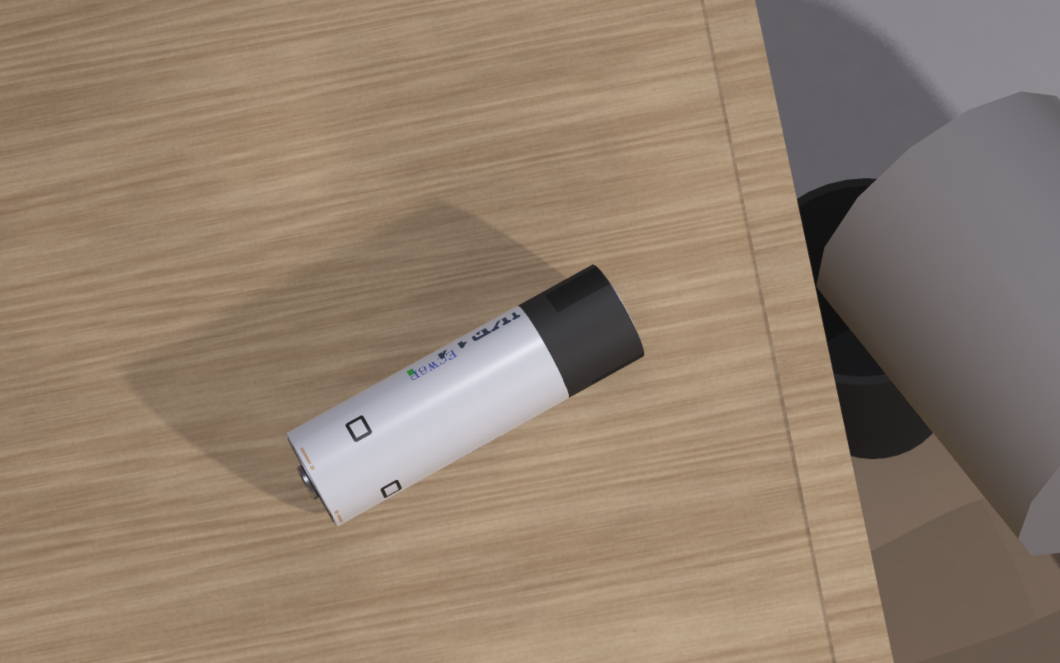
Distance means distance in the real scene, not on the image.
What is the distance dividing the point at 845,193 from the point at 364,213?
41.2 cm

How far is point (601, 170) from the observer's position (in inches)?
24.76

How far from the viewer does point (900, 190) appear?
0.735 metres

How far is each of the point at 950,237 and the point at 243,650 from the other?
0.732 ft

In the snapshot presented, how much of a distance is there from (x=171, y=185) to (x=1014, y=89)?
549 millimetres

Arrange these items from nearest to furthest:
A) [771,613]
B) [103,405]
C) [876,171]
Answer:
1. [771,613]
2. [103,405]
3. [876,171]

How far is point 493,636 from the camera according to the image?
58.7cm

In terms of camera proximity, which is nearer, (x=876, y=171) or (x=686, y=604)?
(x=686, y=604)

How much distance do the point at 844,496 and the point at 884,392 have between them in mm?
408

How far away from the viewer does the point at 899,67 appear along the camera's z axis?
44.68 inches

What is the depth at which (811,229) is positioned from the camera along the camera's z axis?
1030mm

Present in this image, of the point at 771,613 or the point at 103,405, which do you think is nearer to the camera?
the point at 771,613

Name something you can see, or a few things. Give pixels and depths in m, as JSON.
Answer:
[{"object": "battery", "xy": [465, 394], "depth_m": 0.588}]

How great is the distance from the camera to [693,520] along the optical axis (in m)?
0.592

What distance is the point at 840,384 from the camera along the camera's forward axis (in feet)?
3.236

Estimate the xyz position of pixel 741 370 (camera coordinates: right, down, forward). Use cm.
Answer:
(4.2, 0.8, 60.4)

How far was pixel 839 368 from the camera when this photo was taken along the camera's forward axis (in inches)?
42.47

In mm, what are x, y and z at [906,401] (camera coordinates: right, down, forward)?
(125, 23, 1009)
